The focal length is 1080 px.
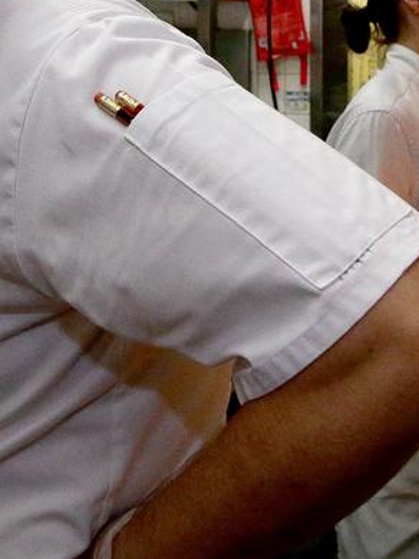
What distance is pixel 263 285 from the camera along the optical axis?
83cm

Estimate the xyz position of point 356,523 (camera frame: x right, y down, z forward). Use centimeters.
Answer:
(29, 49, 228)

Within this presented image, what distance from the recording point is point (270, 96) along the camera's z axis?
4.66 metres

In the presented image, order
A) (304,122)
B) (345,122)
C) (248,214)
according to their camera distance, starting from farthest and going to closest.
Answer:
(304,122) > (345,122) > (248,214)

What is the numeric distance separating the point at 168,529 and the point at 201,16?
2281 millimetres

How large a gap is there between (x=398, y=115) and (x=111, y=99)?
1378 millimetres

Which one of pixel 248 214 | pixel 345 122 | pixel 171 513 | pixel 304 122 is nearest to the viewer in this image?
pixel 248 214

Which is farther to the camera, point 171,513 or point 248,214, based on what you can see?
point 171,513

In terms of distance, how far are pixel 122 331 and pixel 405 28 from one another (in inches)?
65.9

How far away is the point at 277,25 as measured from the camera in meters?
4.48

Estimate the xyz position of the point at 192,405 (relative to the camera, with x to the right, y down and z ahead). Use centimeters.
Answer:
(-2, 13, 115)

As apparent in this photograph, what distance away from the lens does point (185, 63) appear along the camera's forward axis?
2.91 feet

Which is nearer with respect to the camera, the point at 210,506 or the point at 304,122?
the point at 210,506

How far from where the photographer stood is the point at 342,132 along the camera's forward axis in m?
2.25

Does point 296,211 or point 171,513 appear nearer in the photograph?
point 296,211

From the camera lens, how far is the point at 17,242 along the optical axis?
2.97 ft

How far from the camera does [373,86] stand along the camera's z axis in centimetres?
226

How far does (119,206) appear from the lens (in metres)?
0.85

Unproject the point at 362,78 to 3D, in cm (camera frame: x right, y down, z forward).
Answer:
(78, -102, 551)

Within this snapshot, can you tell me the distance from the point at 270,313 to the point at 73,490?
1.08 feet

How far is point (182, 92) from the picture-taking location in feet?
2.80

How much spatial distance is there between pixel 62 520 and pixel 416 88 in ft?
4.83

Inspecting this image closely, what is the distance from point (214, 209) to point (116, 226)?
85 millimetres
